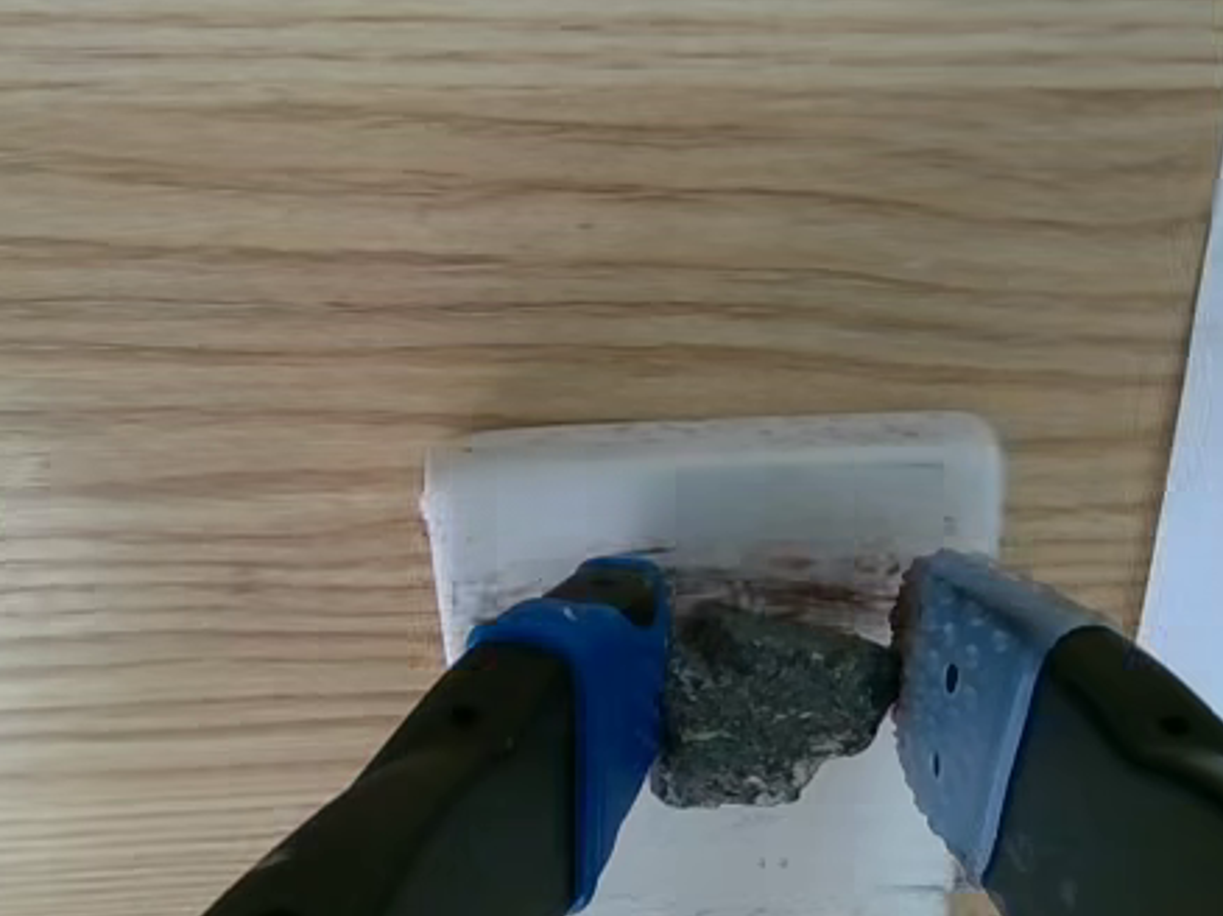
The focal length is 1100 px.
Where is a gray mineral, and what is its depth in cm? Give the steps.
Pixel: (772, 699)
Edge pixels: (666, 700), (875, 733)
Size in pixels = √((875 - 666)² + (733 - 700)²) = 212 px
Physical size ≈ 2.5 cm
Depth = focal length · physical size / size in pixels = 1100 · 2.5 / 212 = 13.0 cm
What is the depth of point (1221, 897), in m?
0.09
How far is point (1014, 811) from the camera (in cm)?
11.5
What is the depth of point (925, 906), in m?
0.14
